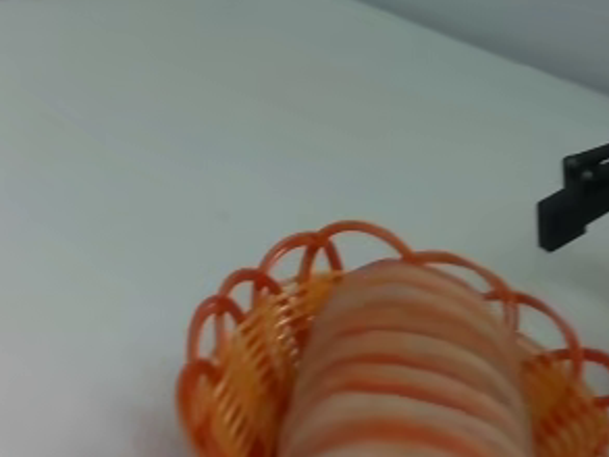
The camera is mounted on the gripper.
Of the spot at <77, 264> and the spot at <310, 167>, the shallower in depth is the spot at <77, 264>.
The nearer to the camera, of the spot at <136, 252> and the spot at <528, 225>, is the spot at <136, 252>.
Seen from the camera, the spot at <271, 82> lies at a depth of 26 in.
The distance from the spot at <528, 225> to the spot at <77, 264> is 9 in.
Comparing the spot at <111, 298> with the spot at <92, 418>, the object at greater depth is the spot at <111, 298>.
